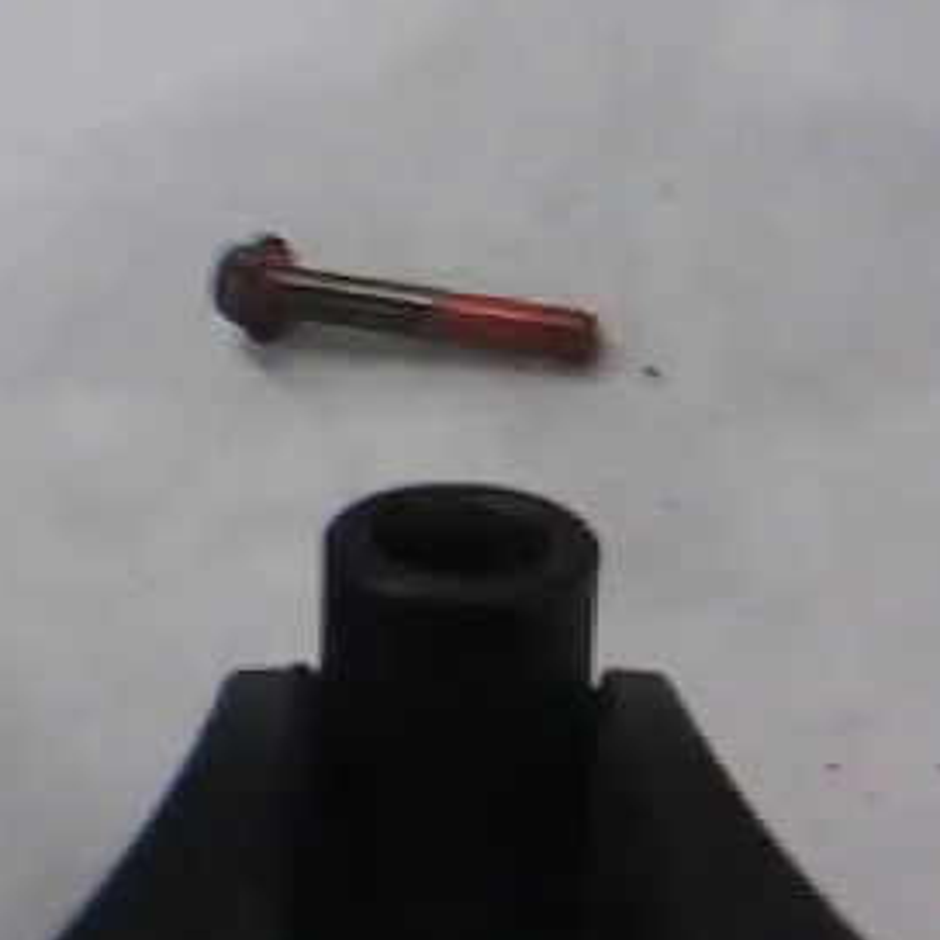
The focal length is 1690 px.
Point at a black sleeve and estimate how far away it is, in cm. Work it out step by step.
Location: (457, 786)
Opposite edges: (317, 771), (590, 780)
Size in pixels = sqrt((590 - 317)^2 + (780 - 771)^2) = 273 px
Actual size: about 1.6 cm
Depth = focal length * actual size / size in pixels = 1690 * 1.6 / 273 = 9.9 cm
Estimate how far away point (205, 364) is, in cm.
31.4
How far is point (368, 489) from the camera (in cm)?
28.6
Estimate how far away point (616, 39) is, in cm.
33.0
